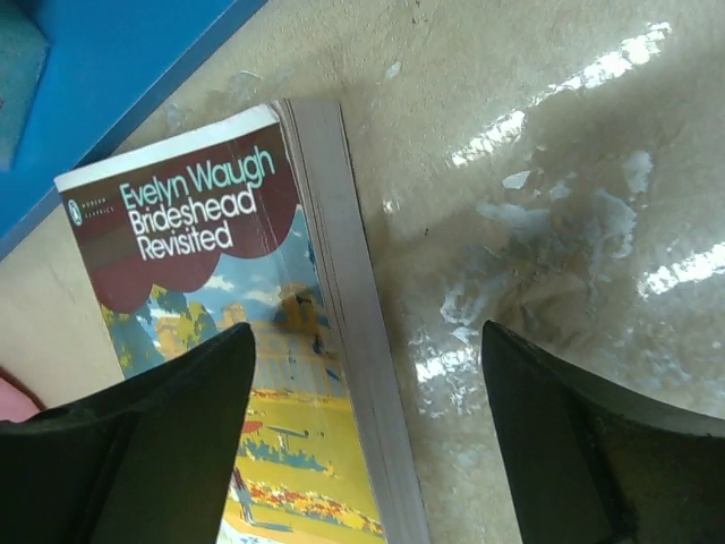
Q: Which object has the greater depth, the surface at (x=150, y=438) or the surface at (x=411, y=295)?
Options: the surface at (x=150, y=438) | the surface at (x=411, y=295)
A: the surface at (x=411, y=295)
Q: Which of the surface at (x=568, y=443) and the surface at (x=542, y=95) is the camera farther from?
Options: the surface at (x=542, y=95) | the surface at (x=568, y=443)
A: the surface at (x=542, y=95)
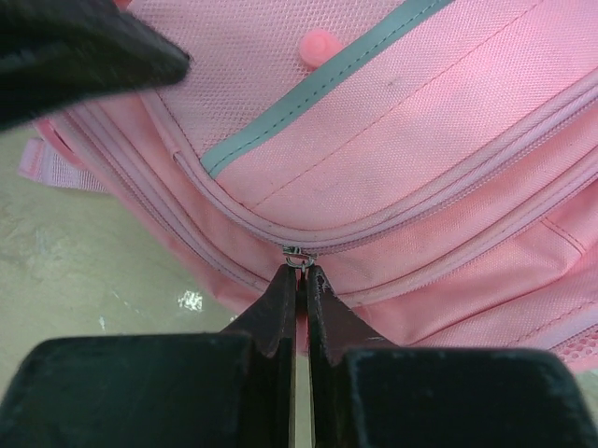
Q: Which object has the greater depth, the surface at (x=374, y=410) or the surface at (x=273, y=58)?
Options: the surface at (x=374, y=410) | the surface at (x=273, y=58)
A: the surface at (x=273, y=58)
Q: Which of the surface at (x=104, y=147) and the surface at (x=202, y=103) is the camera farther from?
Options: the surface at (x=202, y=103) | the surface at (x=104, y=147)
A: the surface at (x=104, y=147)
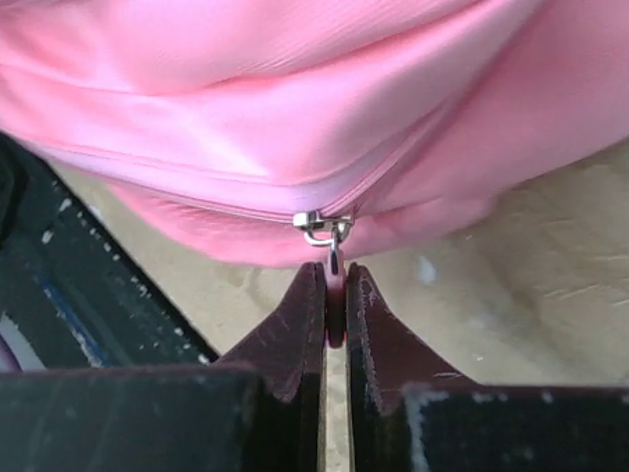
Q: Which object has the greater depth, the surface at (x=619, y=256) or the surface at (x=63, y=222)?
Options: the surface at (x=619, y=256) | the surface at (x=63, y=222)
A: the surface at (x=63, y=222)
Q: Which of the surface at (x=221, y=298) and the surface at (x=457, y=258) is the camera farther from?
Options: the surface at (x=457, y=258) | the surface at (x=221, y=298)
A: the surface at (x=221, y=298)
